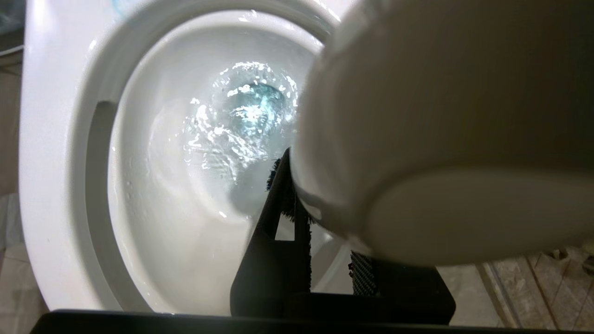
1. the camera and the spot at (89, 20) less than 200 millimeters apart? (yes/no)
no
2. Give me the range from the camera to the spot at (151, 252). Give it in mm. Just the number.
373
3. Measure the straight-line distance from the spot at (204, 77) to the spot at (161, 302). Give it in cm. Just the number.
28.2
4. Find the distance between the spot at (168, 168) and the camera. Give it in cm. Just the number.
40.4
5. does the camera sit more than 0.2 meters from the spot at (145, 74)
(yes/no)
yes
